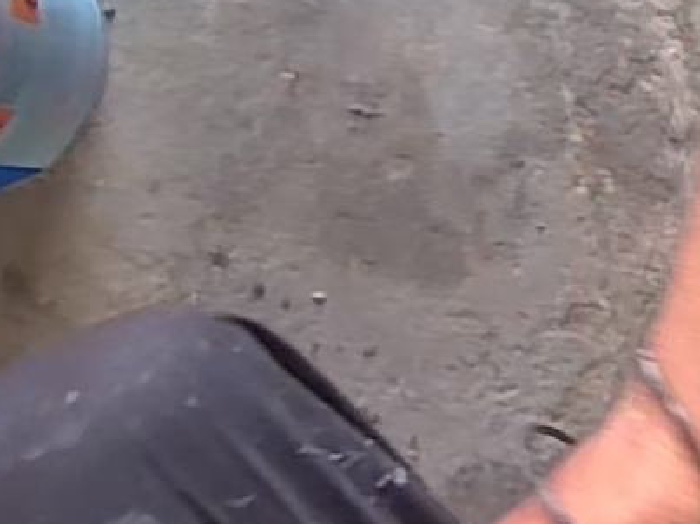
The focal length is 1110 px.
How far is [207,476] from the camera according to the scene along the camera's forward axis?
331 mm

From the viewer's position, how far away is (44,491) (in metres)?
0.333

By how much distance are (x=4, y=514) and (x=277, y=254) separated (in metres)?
0.312

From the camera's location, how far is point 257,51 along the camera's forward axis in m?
0.633

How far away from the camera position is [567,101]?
627 millimetres

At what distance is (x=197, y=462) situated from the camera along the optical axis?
331 millimetres

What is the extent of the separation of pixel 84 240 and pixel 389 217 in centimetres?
17.7

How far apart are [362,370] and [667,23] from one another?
10.48 inches

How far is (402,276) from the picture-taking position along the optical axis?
0.632 meters

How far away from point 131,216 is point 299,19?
0.490 feet

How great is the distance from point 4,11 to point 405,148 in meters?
0.227

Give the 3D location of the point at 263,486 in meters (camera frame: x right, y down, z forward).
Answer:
(-0.025, 0.065, 0.339)

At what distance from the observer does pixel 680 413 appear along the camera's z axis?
0.252 metres

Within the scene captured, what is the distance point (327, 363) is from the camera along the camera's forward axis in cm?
62.9

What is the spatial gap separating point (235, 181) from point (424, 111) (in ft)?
0.376

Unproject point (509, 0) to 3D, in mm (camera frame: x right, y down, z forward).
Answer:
(92, -150, 623)

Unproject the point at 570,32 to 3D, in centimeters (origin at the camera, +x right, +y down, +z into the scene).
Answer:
(12.8, -13.3, 62.8)

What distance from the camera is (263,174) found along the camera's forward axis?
0.635 metres
